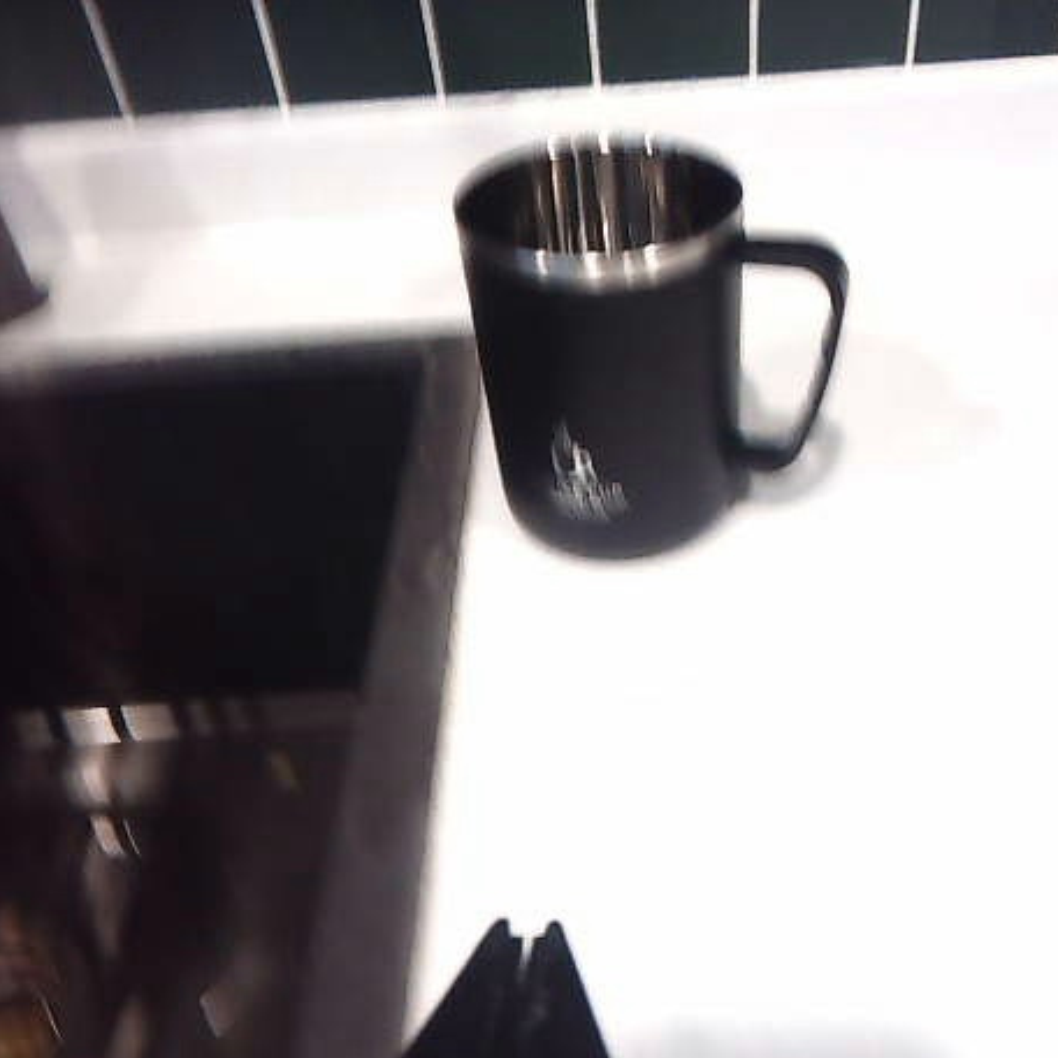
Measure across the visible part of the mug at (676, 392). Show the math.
Actual size ≈ 12.5 cm
Edge pixels: (634, 140), (700, 534)
Size in pixels = √((700 − 634)² + (534 − 140)²) = 399 px
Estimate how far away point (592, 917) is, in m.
0.256
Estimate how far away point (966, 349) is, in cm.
43.5
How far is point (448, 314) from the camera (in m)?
0.477
